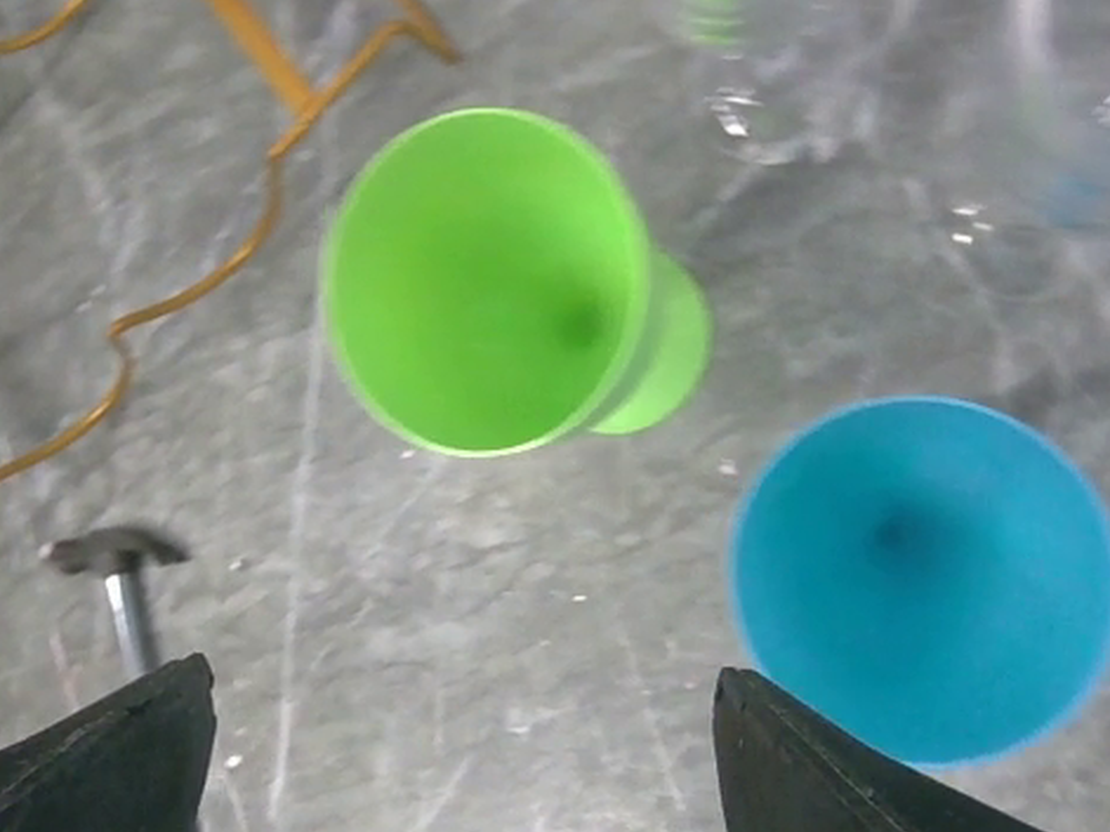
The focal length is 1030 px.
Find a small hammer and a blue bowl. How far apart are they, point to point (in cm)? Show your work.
Small hammer: pixel (114, 552), depth ≈ 47.8 cm
Blue bowl: pixel (925, 564), depth ≈ 32.2 cm
Gap in the image plane ≈ 31.4 cm
Depth gap = 47.8 − 32.2 = 15.6 cm
Distance = √(gap in the image plane² + depth gap²) = √(31.4² + 15.6²) = 35.1 cm
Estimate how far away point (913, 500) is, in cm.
32.3
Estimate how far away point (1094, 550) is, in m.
0.220
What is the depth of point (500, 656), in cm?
43.7
